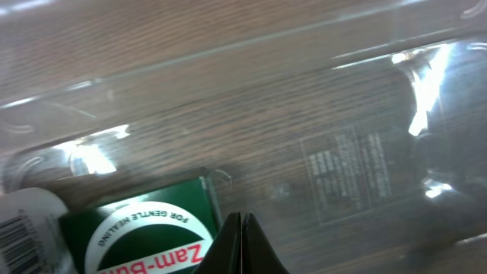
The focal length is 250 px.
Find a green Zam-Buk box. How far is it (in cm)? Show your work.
Location: (146, 234)
Edges: (74, 258), (217, 218)
Span in the image = √((217 - 74)² + (258 - 218)²) = 148 px
Actual span ≈ 6.8 cm
Distance from the camera = focal length · actual span / span in the image = 250 · 6.8 / 148 = 11.5 cm
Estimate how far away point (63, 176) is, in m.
0.133
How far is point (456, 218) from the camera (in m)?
0.138
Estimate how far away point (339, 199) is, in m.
0.136
